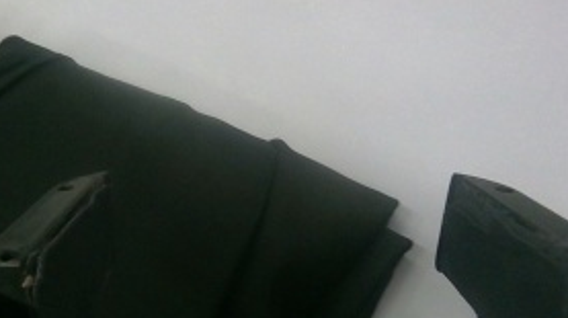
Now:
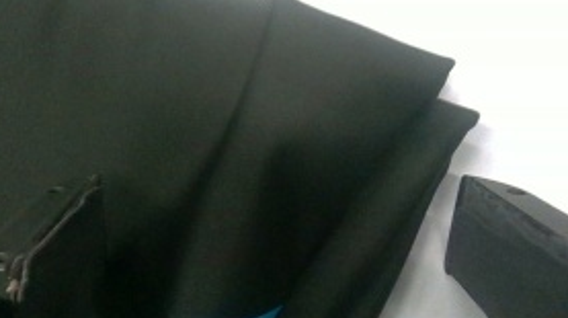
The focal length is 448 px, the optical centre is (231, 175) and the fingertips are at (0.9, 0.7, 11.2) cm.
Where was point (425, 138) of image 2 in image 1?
[380, 253]
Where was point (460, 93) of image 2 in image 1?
[399, 226]
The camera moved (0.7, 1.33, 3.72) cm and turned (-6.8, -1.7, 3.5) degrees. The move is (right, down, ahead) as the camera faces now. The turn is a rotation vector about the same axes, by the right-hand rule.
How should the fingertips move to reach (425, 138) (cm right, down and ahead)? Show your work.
In image 1: (380, 253)
Lens distortion: small
Without the rotation = (380, 253) rotated by (6.8, 1.7, -3.5) degrees = (396, 190)
Disparity in y = 190 - 138 = 52 px
Pixels from centre = 190 - 175 = 15 px
Depth = (focal length * move down - pixels from centre * move ahead) / disparity = (448 * 1.33 - 15 * 3.72) / 52 = (595.84 - 55.8) / 52 = 540.04 / 52 = 10.4 cm
Right of the camera = (x - centre x) * depth / focal length = (425 - 231) * 10.4 / 448 = 4.5 cm
Down from the camera = (y - centre y) * depth / focal length = (138 - 175) * 10.4 / 448 = -0.9 cm
Offset = (right, down, depth) - fingertips = (4.5, -0.9, 10.4) - (0.9, 0.7, 11.2) = (3.6, -1.6, -0.8) cm
Would the fingertips close on that exact spot? maybe
